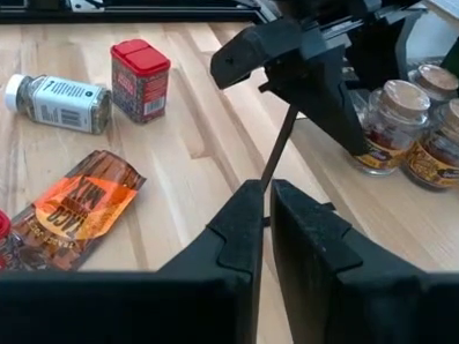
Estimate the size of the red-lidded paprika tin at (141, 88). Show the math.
Real span ≈ 10.0 cm
Edges: (140, 39), (142, 122)
Span in pixels = √((142 − 140)² + (122 − 39)²) = 83 px
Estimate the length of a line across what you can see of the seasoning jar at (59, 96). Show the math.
Real span ≈ 5.4 cm
Edges: (53, 125), (63, 79)
Span in pixels = √((63 − 53)² + (125 − 79)²) = 47 px
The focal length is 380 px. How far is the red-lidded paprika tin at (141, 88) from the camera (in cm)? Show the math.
Depth = focal length × real span ÷ span in pixels = 380 × 10.0 ÷ 83 = 45.8 cm
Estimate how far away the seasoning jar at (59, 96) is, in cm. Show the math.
Depth = focal length × real span ÷ span in pixels = 380 × 5.4 ÷ 47 = 43.7 cm
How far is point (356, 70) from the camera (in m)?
0.308
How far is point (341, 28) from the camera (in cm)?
25.0
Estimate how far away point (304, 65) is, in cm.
22.6
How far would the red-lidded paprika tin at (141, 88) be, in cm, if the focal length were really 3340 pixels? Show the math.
Depth = focal length × real span ÷ span in pixels = 3340 × 10.0 ÷ 83 = 402.4 cm
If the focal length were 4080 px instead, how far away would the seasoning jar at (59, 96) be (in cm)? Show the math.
Depth = focal length × real span ÷ span in pixels = 4080 × 5.4 ÷ 47 = 468.8 cm
